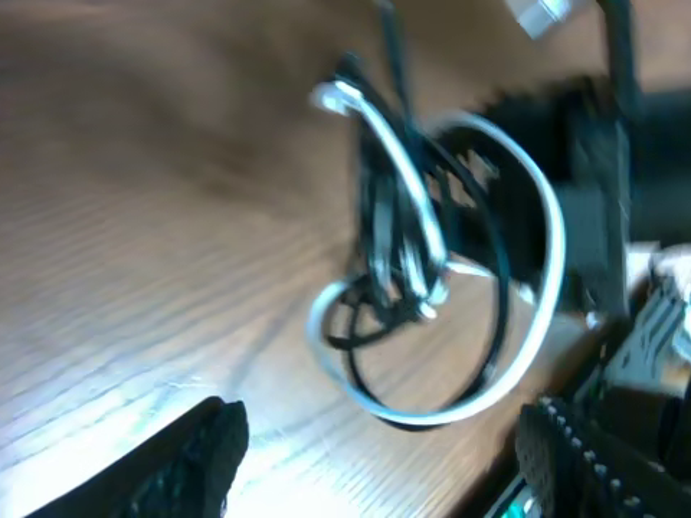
- Distance of the spot at pixel <264, 325> from camera < 10 centimeters? Return a boolean.
- False
- depth check: the spot at pixel <38, 256> vs the spot at pixel <297, 104>, which is farther
- The spot at pixel <297, 104>.
- What's the depth of the spot at pixel <170, 62> in this frame?
- 26.0 centimeters.
